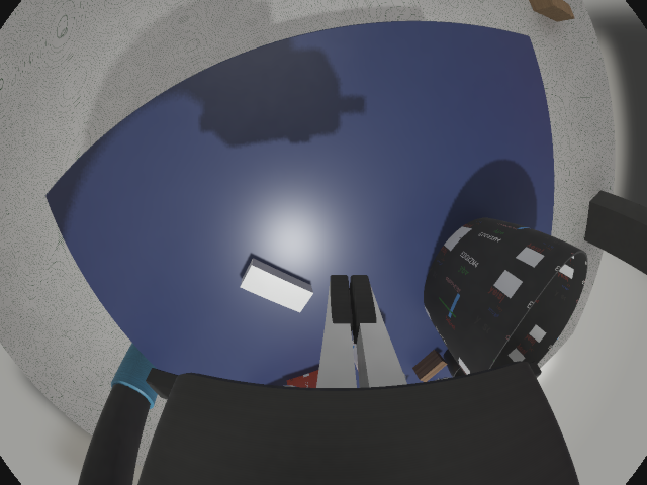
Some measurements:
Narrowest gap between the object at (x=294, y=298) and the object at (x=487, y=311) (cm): 14.9 cm
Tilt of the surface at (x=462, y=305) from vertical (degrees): 4°
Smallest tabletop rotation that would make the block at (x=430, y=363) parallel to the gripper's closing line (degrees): 48°
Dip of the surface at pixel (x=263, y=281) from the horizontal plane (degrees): 0°
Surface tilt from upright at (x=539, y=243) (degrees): 2°
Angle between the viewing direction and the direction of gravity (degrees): 24°
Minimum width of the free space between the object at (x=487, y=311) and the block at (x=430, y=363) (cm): 5.3 cm
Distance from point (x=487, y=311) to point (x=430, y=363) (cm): 22.4 cm
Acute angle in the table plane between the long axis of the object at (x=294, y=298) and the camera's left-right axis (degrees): 33°
